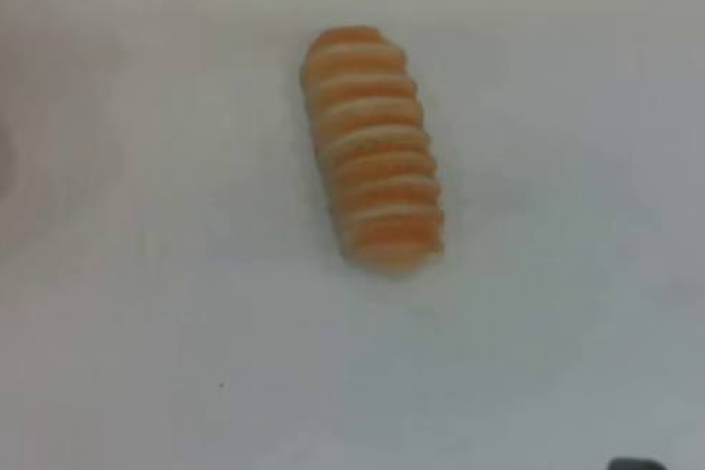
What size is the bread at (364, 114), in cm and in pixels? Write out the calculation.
Physical size ≈ 14.7 cm
Edges: (344, 27), (402, 272)
Size in pixels = sqrt((402 - 344)^2 + (272 - 27)^2) = 252 px
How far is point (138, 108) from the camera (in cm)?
50.5
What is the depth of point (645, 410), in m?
0.473
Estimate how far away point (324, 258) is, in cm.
48.5
